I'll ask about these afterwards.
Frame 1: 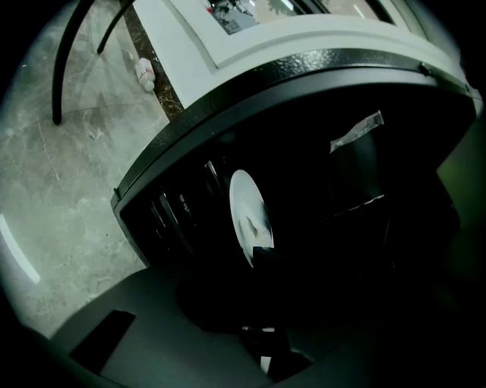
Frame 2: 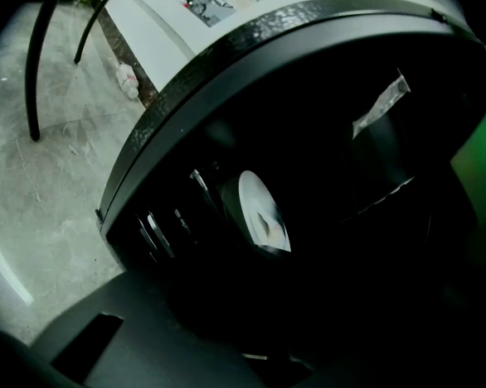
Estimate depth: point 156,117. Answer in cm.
roughly 5 cm
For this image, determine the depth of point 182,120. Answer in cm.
roughly 4 cm
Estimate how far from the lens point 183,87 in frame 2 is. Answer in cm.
roughly 4 cm
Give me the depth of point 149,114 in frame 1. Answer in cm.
roughly 30 cm
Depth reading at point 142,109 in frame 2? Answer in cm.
roughly 33 cm
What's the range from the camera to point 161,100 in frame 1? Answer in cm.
roughly 34 cm
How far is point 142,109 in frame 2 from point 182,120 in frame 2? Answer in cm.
roughly 54 cm
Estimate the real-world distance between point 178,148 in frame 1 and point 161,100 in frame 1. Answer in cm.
roughly 52 cm
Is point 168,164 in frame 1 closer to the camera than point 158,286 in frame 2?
yes
